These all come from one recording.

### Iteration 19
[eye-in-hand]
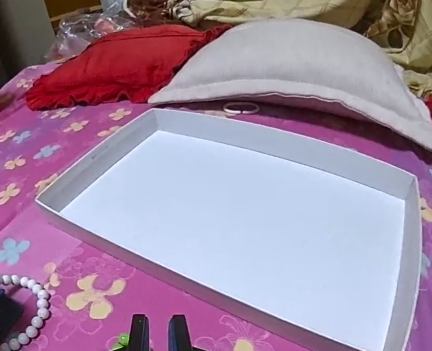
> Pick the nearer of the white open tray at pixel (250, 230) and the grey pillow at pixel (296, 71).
The white open tray
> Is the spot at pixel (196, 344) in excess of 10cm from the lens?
Yes

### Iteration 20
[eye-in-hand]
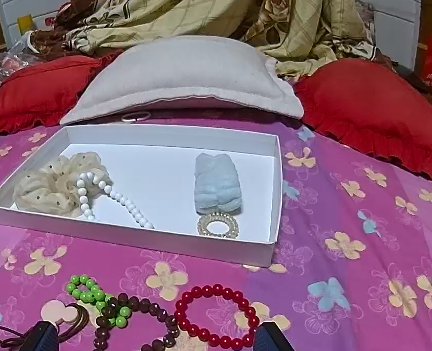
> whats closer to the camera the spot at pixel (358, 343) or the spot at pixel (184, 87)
The spot at pixel (358, 343)
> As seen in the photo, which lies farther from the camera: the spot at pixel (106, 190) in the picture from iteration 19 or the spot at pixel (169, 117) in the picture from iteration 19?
The spot at pixel (169, 117) in the picture from iteration 19
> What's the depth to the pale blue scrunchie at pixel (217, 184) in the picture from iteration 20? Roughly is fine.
33cm
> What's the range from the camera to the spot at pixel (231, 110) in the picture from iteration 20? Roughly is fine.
58cm
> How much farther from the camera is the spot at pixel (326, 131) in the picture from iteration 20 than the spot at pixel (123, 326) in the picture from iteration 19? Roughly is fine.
31cm
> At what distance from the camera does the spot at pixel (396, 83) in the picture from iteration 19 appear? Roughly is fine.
38cm
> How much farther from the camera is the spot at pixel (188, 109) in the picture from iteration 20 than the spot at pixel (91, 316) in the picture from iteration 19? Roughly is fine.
38cm
